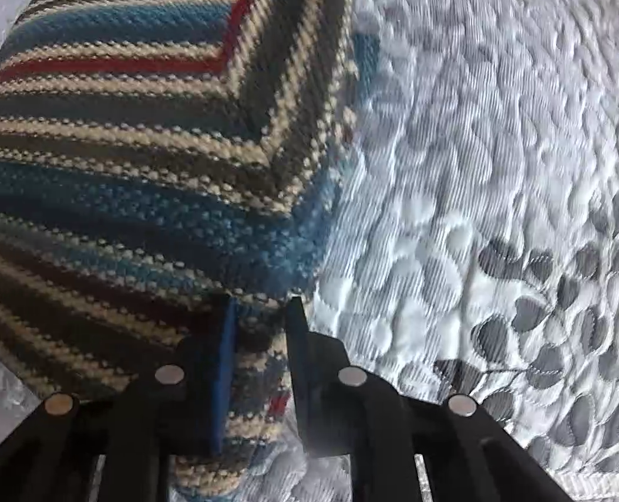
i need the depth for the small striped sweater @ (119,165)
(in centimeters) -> 13.4
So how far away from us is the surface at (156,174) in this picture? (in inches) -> 5.2
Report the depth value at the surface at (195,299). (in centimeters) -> 12.6
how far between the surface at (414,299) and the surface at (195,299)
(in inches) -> 3.9
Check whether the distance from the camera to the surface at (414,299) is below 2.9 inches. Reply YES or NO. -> NO
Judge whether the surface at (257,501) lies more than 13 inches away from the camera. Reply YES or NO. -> NO
